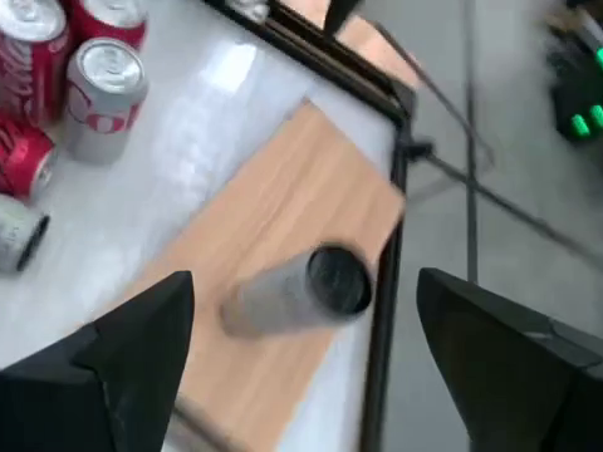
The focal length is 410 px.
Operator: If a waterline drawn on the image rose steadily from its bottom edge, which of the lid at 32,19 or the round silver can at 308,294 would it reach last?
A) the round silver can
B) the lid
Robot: B)
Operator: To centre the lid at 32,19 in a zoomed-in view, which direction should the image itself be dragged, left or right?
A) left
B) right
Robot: B)
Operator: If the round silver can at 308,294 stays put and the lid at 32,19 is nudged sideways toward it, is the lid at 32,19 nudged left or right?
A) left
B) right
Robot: B)
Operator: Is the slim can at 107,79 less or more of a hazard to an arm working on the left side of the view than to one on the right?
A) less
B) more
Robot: B)
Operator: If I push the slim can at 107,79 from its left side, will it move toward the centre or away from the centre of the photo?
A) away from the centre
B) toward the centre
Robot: B)
